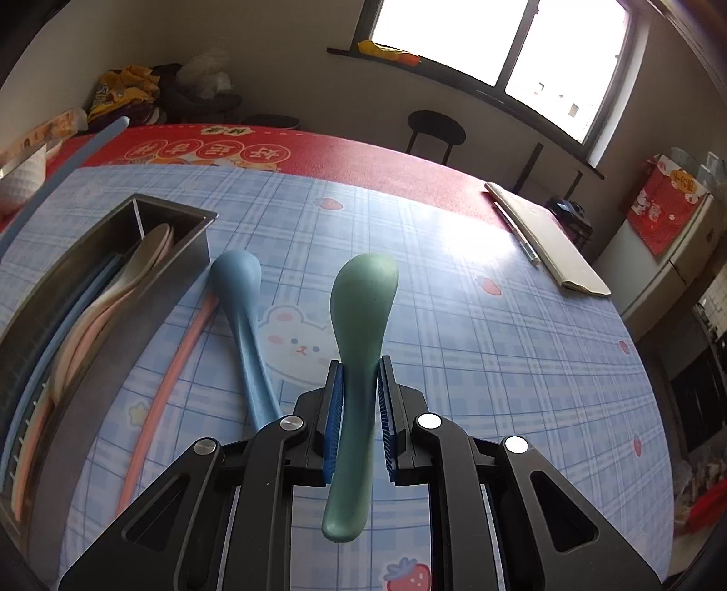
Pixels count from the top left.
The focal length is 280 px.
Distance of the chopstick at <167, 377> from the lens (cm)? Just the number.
12.7
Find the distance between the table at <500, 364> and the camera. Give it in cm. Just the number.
19.3
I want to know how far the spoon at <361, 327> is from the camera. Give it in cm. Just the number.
12.6
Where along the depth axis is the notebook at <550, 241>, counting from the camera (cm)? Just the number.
37.0
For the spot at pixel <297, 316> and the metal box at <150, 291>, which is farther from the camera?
spot at pixel <297, 316>
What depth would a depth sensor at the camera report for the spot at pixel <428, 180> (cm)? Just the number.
40.0
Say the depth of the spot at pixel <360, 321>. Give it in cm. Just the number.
12.7
